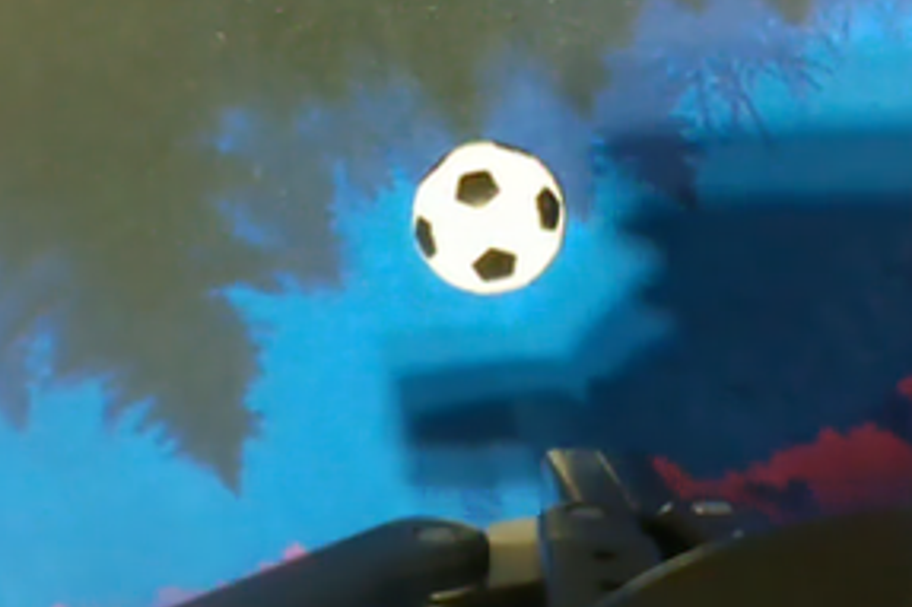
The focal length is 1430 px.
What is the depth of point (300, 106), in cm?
35.6
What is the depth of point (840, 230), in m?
0.347
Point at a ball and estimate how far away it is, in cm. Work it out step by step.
Location: (487, 195)
Edge pixels: (414, 217), (564, 217)
Size in the image = 564 - 414 = 150 px
Real size ≈ 3.4 cm
Distance = focal length * real size / size in the image = 1430 * 3.4 / 150 = 32.4 cm
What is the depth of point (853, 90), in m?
0.343
